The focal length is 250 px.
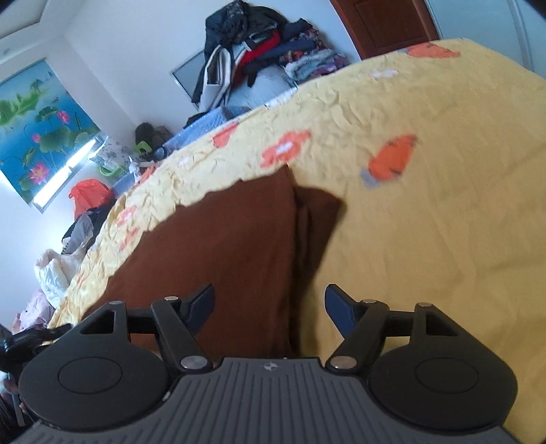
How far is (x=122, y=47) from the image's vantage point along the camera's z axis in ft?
6.322

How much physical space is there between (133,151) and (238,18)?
1793 mm

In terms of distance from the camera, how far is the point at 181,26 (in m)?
1.833

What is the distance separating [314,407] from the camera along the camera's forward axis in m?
0.043

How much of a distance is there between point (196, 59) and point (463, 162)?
8.860ft

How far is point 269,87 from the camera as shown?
6.143 feet

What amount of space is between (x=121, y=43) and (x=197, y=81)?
1097 millimetres

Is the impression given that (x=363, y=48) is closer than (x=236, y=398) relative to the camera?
No

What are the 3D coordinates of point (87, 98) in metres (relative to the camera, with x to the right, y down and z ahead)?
(-2.143, -1.512, 2.058)

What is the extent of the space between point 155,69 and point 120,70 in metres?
0.491

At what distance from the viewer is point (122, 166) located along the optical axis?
2.232 metres

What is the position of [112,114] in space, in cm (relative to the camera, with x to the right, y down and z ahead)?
(-192.4, -136.9, 236.9)

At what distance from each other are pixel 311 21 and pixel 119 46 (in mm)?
2102

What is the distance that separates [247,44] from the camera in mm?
1644

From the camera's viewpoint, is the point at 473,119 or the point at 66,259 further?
the point at 66,259

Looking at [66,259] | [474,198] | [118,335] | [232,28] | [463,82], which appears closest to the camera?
[118,335]

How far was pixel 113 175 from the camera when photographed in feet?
7.254

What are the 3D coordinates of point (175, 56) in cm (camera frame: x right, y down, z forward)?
(-103.7, -182.1, 209.0)

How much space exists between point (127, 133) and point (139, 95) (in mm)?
486

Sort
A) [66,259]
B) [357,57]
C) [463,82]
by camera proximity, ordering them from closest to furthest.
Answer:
[463,82] < [66,259] < [357,57]

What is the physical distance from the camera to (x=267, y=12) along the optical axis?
167.8cm

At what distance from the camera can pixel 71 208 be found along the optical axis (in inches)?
74.23
